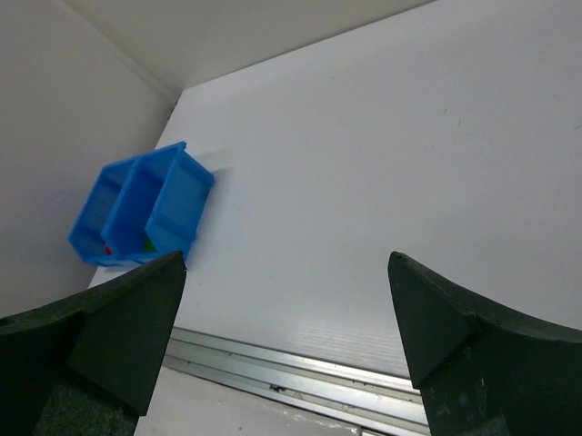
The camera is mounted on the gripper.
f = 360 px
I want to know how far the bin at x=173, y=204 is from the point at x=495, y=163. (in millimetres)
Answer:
560 millimetres
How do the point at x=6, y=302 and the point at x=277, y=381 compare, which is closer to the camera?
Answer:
the point at x=277, y=381
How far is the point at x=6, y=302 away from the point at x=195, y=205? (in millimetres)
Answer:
482 millimetres
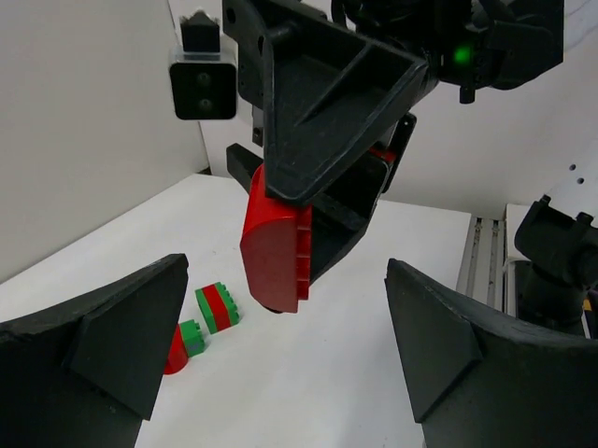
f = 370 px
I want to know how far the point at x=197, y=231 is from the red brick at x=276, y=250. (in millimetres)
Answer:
632 millimetres
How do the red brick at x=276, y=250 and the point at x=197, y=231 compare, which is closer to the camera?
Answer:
the red brick at x=276, y=250
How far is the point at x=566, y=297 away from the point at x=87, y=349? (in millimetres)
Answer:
499 millimetres
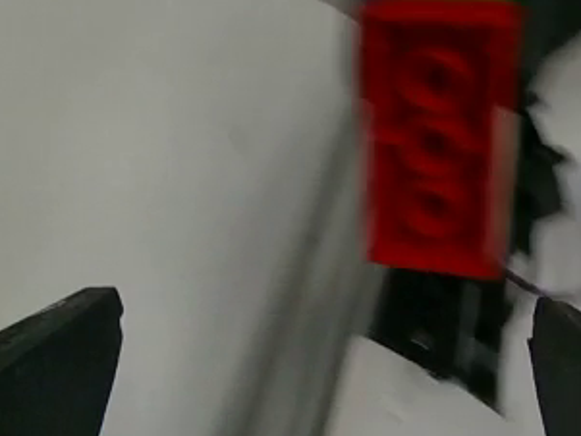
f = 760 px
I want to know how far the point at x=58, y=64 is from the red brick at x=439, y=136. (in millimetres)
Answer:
433 millimetres
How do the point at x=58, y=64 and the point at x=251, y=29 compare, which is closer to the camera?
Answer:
the point at x=58, y=64
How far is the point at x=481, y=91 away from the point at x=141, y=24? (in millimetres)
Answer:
490 millimetres
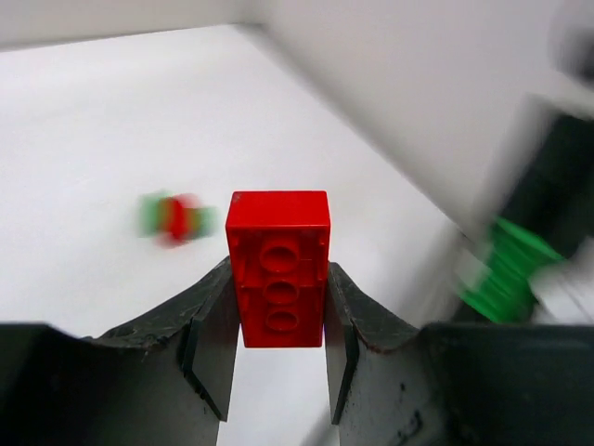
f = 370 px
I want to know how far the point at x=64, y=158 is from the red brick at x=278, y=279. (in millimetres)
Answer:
472 millimetres
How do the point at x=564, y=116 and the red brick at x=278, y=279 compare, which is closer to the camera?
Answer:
the red brick at x=278, y=279
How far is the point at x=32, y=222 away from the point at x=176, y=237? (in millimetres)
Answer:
160 millimetres
